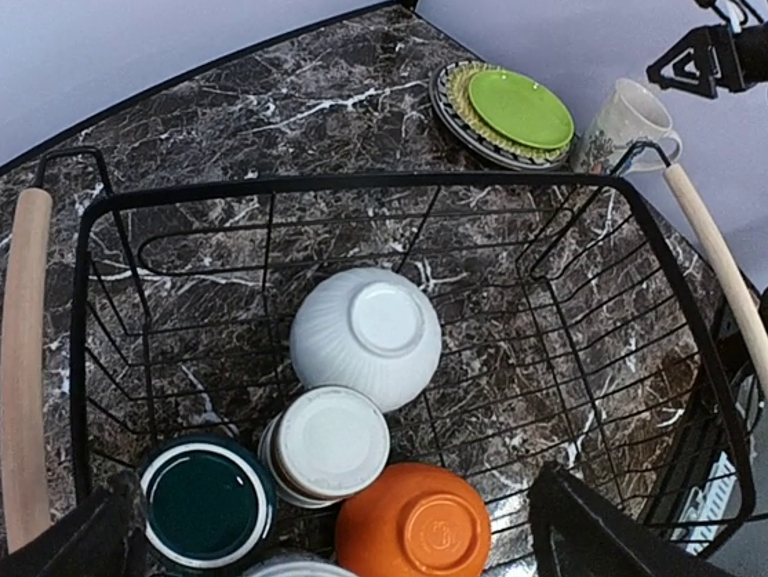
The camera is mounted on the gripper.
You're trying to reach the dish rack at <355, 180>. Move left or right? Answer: right
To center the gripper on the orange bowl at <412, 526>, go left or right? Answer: right
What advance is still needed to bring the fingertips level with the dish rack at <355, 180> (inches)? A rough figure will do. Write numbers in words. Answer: nine inches
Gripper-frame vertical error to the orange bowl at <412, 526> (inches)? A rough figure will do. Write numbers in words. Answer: seven inches down
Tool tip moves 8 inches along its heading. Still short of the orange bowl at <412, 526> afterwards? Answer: no
